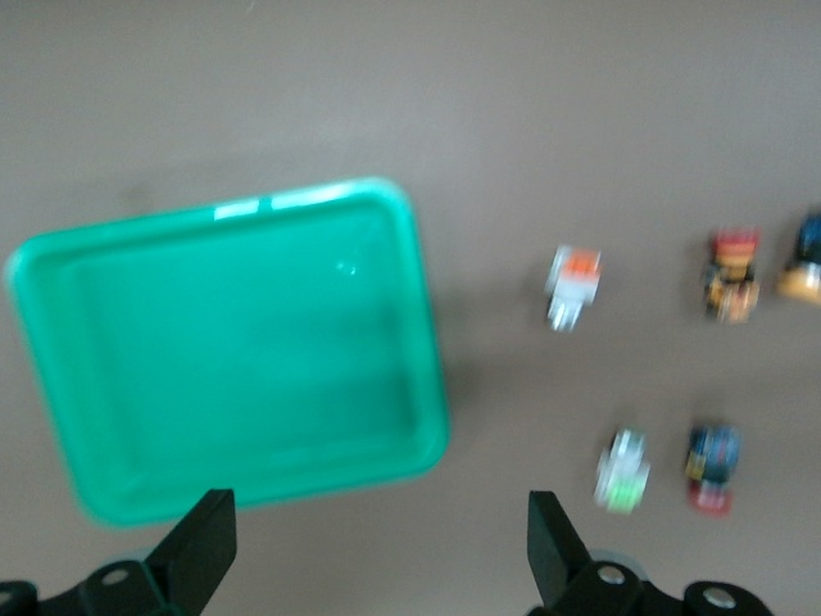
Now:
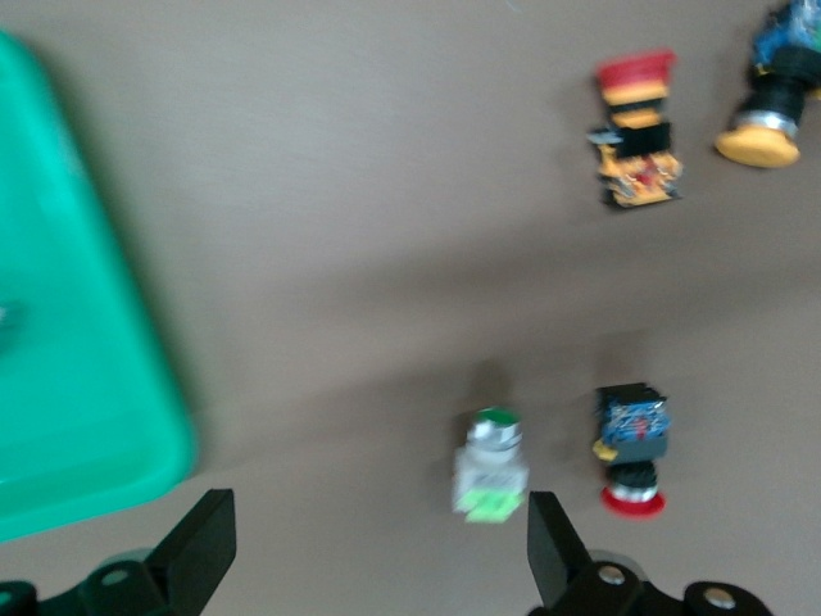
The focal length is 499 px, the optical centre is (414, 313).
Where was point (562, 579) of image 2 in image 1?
on the gripper
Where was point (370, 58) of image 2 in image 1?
[585, 221]
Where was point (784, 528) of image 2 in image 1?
[806, 536]
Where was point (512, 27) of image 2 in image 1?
[666, 212]
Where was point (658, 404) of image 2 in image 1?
[732, 442]
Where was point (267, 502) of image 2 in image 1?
[474, 484]
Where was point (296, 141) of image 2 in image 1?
[536, 263]
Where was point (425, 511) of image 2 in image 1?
[573, 500]
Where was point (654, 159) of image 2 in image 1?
[739, 293]
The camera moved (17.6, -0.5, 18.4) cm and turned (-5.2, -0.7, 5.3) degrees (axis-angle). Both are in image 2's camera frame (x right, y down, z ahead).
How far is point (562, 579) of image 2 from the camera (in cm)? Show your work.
Same point in image 1: it moves with the camera, so can't triangulate
Depth by eye ≈ 11.5 cm
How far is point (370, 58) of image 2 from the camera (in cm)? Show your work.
Same point in image 1: (585, 221)
Lens distortion: small
Corrected for the turn = (585, 221) rotated by (5.2, 0.7, -5.3) degrees = (584, 157)
Shift in x = 584 - 370 = 214 px
Pixels from centre = 584 - 414 = 170 px
Depth = (focal length * move right - pixels from centre * move ahead) / shift = (499 * 17.6 - 170 * 18.4) / 214 = (8782.4 - 3128) / 214 = 5654.4 / 214 = 26.4 cm
